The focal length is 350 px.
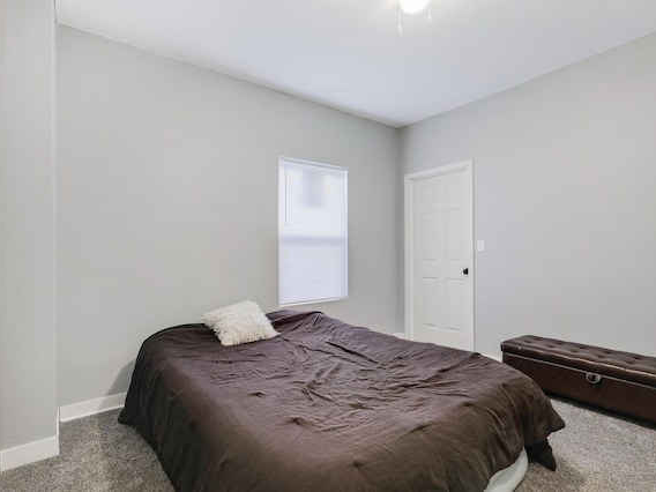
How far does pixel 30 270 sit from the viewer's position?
1.78m

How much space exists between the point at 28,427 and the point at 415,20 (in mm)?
3313

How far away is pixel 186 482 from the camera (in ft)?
4.19

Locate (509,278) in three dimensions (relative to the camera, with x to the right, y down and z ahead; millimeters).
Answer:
(1707, 311, 3394)

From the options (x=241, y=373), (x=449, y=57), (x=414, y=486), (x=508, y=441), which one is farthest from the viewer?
(x=449, y=57)

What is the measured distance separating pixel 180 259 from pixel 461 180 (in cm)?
292

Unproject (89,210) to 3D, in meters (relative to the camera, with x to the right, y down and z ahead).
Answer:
(-1.65, -0.24, 2.35)

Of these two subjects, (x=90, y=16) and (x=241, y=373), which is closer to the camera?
(x=241, y=373)

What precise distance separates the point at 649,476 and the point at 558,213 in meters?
1.96

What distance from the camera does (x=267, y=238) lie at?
10.6 feet

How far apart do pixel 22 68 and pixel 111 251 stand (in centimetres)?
117

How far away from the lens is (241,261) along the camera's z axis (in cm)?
306

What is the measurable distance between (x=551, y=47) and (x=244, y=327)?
3092 millimetres

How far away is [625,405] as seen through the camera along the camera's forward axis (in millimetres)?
2302

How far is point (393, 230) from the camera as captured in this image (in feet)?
14.2

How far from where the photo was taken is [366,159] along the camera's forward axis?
407 cm

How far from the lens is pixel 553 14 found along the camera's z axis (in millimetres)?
2334

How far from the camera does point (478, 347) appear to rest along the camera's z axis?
3.63m

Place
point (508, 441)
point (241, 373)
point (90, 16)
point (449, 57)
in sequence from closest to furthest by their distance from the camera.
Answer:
point (508, 441), point (241, 373), point (90, 16), point (449, 57)

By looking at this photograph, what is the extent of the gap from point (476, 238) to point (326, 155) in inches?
69.5

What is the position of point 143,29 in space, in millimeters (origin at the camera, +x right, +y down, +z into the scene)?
(-1269, -1487, 2355)

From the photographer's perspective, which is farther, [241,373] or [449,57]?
[449,57]

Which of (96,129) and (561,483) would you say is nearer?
(561,483)
